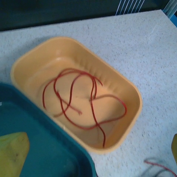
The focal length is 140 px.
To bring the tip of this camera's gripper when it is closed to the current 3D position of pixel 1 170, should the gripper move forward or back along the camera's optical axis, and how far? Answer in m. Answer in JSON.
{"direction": "back", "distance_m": 0.019}

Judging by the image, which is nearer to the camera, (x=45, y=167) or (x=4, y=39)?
(x=45, y=167)

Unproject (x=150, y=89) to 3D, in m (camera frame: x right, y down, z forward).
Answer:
(0.171, 0.004, 0.384)

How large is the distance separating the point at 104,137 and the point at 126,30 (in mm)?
365

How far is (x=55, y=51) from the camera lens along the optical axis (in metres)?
0.337

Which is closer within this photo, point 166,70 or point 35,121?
point 35,121

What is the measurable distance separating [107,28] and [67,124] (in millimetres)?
333

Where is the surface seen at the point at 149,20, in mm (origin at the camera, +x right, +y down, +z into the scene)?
(235, -261, 531)

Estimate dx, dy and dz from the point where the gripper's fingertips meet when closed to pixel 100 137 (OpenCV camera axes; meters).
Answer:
(0.018, 0.068, 0.205)

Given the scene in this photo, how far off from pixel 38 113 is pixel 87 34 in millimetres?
292

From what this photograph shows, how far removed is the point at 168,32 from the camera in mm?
520

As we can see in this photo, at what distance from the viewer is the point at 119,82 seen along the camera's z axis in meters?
0.315

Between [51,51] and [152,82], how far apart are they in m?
0.280

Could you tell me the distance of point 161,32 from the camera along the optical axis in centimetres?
51.1

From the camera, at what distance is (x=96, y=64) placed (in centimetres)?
32.6

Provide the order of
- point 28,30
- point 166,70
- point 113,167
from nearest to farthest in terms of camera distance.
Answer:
point 113,167, point 28,30, point 166,70

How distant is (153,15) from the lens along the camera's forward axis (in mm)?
551

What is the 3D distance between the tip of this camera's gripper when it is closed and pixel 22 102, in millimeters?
207

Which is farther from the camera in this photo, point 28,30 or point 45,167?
point 28,30

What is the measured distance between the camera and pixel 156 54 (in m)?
0.451

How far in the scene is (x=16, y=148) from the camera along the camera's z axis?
0.085 meters

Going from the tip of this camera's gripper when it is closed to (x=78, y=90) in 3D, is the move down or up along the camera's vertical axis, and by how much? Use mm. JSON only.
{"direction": "up", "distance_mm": 29}

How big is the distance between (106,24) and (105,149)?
397mm

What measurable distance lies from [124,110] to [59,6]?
32.4 centimetres

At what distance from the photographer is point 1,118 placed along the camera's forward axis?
0.280 m

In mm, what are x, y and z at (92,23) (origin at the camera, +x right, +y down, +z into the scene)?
(14, -208, 460)

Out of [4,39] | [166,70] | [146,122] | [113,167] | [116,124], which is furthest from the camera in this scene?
[166,70]
